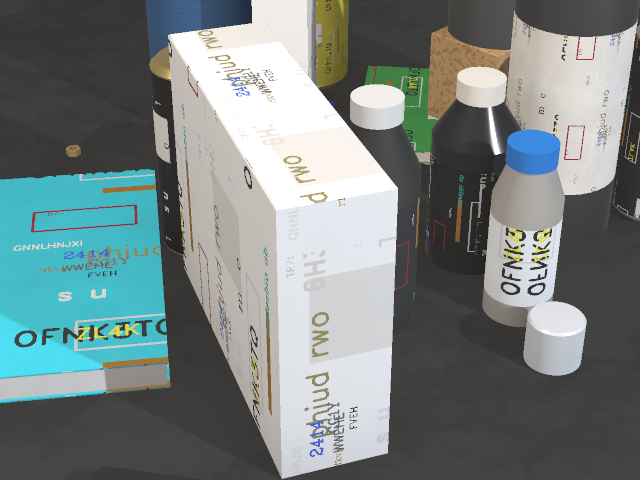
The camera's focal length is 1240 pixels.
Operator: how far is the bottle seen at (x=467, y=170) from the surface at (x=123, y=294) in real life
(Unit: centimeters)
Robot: roughly 22.2 cm
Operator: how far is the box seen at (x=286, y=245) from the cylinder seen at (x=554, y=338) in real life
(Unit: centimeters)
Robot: roughly 20.4 cm
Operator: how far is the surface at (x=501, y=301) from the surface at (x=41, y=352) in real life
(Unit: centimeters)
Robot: roughly 27.1 cm
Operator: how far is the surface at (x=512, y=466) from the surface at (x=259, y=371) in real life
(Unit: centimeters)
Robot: roughly 14.1 cm
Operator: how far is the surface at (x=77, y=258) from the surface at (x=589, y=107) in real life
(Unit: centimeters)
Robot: roughly 33.3 cm
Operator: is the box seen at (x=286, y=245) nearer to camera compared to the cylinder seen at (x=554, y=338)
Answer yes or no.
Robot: yes
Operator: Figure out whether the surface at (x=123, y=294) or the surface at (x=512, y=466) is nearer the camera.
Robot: the surface at (x=512, y=466)
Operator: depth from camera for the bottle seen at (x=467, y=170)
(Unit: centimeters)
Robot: roughly 75.8 cm
